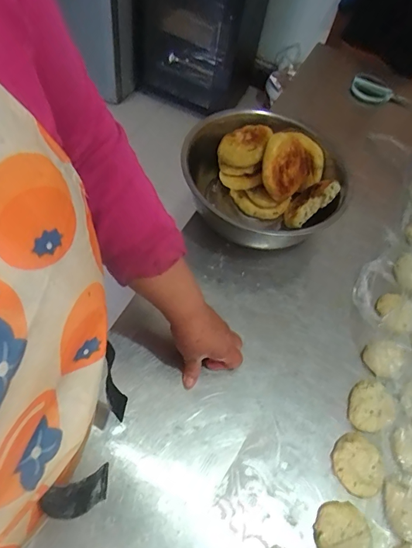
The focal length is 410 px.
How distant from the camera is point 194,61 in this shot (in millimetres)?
1961

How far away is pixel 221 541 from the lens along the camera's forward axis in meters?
0.48

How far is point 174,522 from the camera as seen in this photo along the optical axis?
485 mm

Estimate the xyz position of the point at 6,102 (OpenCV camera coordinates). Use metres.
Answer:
(-0.101, -0.087, 0.206)

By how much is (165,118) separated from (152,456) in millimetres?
1958

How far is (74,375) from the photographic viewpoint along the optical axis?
281 millimetres

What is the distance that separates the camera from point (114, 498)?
490 mm

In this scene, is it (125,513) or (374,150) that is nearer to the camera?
(125,513)

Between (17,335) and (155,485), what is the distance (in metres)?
0.37

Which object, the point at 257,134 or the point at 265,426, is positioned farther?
the point at 257,134

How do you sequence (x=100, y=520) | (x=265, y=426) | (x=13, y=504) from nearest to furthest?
(x=13, y=504) → (x=100, y=520) → (x=265, y=426)

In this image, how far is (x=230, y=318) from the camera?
2.083ft

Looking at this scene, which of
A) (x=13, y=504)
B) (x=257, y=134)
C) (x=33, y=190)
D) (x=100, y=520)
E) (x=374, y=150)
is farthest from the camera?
(x=374, y=150)

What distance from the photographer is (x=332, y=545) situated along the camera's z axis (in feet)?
1.57

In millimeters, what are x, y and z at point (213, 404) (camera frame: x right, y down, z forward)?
(11, 182, 563)

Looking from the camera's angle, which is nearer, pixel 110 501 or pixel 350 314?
pixel 110 501

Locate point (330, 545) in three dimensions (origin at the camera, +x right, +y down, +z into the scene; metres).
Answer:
(0.147, 0.320, 0.478)

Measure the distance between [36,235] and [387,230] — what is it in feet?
2.42

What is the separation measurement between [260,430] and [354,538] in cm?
16.2

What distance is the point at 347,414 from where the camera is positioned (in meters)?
0.58

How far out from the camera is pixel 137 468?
20.11 inches

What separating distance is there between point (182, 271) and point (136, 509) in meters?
0.29

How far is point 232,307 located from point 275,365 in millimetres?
112
